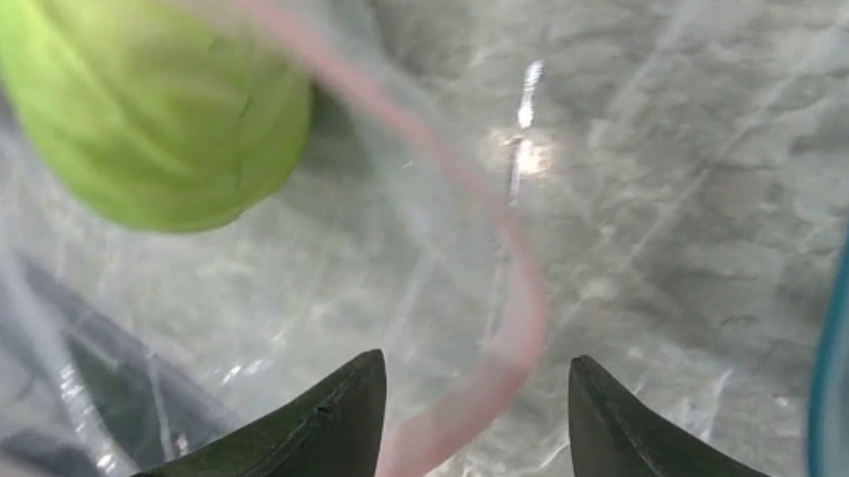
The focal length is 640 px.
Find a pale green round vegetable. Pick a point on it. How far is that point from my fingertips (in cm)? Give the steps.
Where the fingertips would meet: pixel (472, 370), depth ≈ 14.9 cm
Pale green round vegetable: pixel (169, 121), depth ≈ 17.0 cm
Forward = object depth - fingertip depth = 17.0 - 14.9 = 2.1 cm
Right of the fingertips ≈ -8.3 cm
Down from the fingertips ≈ -6.5 cm
Distance = sqrt(forward^2 + right^2 + down^2) = sqrt(2.1^2 + (-8.3)^2 + (-6.5)^2) = 10.7 cm
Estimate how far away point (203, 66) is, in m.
0.17
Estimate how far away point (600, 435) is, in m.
0.10
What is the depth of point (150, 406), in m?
0.40
